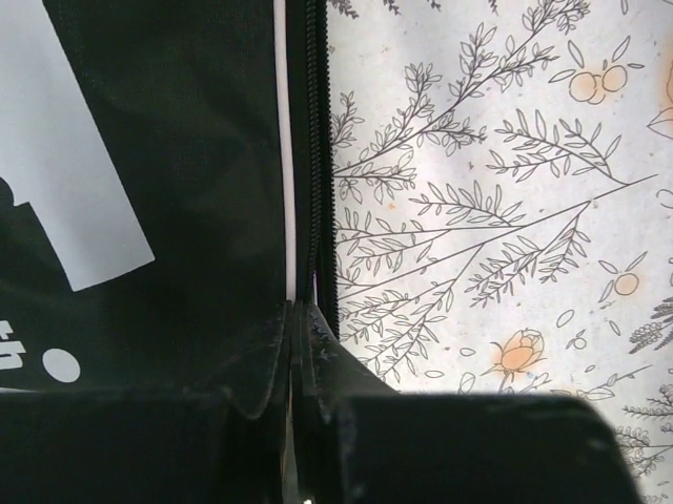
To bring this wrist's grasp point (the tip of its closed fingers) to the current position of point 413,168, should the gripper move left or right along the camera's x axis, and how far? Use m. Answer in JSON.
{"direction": "right", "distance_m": 0.038}

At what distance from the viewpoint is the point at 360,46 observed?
141mm

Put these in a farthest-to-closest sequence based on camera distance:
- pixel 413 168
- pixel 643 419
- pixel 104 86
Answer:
pixel 643 419 > pixel 413 168 > pixel 104 86

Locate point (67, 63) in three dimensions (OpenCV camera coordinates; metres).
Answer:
(-0.079, -0.056, 0.127)

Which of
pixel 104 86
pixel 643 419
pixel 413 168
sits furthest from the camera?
pixel 643 419

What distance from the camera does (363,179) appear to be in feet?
0.503

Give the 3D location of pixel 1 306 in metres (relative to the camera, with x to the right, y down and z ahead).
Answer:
(-0.118, 0.019, 0.150)

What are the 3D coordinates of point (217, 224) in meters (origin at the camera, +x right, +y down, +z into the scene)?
(-0.040, -0.009, 0.149)

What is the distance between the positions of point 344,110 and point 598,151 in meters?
0.089

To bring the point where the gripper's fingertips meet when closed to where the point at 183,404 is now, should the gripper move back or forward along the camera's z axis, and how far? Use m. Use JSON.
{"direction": "back", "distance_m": 0.116}

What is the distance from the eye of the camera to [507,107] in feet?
0.498

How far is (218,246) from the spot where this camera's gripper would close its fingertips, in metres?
0.036

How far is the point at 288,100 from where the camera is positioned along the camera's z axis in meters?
0.140

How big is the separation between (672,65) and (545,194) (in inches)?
2.17

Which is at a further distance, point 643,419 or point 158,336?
point 643,419

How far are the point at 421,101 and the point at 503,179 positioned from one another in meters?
0.040

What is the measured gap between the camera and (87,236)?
14.6cm

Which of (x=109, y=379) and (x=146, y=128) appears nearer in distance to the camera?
(x=146, y=128)

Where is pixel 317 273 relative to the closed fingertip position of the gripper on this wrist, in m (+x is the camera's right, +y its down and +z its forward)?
(0.006, -0.013, 0.012)

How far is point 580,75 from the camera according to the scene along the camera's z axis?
15.1 cm

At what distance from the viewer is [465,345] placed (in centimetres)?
17.8

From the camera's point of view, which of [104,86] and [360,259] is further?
[360,259]

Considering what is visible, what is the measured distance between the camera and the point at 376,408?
0.108 ft

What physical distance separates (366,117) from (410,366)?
96 mm

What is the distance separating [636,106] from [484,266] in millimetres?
72

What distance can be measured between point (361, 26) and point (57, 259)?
125mm

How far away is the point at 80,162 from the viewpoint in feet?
0.454
